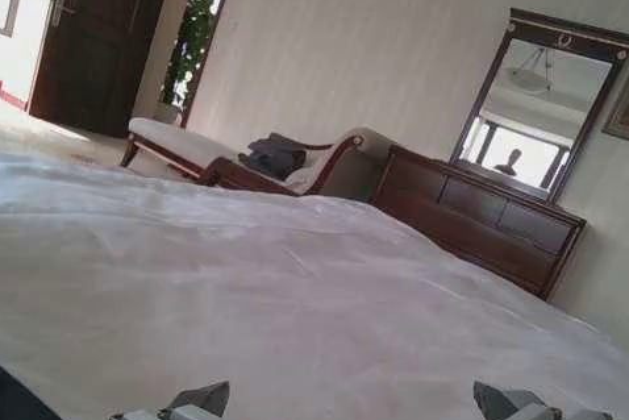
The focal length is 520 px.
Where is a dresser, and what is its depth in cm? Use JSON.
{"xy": [499, 229], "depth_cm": 278.9}
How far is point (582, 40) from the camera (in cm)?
293.3
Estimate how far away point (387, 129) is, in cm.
359.2
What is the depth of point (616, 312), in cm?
295.9
